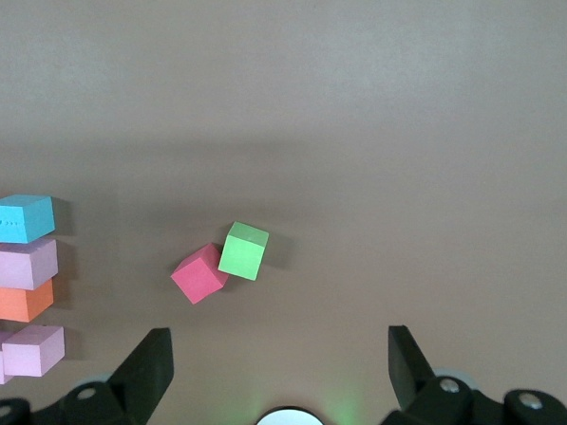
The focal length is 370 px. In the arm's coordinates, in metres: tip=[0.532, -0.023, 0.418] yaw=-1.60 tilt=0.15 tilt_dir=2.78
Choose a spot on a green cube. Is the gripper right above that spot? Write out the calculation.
Green cube: at (247, 240)
Where the gripper would land: (308, 166)
Gap right in the image ≈ -0.091 m
Gap up in the image ≈ -0.101 m
Image right, in the arm's axes = (cos(yaw), sin(yaw)) = (cos(-1.60), sin(-1.60)) = (-0.029, -1.000)
Image up, in the arm's axes = (-sin(yaw), cos(yaw)) = (1.000, -0.029)
Move = gap right × image right + gap up × image up = -0.091 × (-0.029, -1.000) + (-0.101) × (1.000, -0.029) = (-0.098, 0.094) m
Goal = tip + move = (0.532, -0.023) + (-0.098, 0.094) = (0.434, 0.071) m
Length of the move = √((-0.098)² + 0.094²) = 0.136 m
Lined up (within 0.02 m)? 0.136 ≥ 0.02, so no
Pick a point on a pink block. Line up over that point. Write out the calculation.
Pink block: at (198, 277)
Where the gripper would land: (308, 166)
Gap right in the image ≈ -0.168 m
Gap up in the image ≈ -0.159 m
Image right, in the arm's axes = (cos(yaw), sin(yaw)) = (cos(-1.60), sin(-1.60)) = (-0.029, -1.000)
Image up, in the arm's axes = (-sin(yaw), cos(yaw)) = (1.000, -0.029)
Move = gap right × image right + gap up × image up = -0.168 × (-0.029, -1.000) + (-0.159) × (1.000, -0.029) = (-0.154, 0.173) m
Goal = tip + move = (0.532, -0.023) + (-0.154, 0.173) = (0.378, 0.150) m
Length of the move = √((-0.154)² + 0.173²) = 0.232 m
Lined up to begin with (within 0.02 m)? 0.232 ≥ 0.02, so no
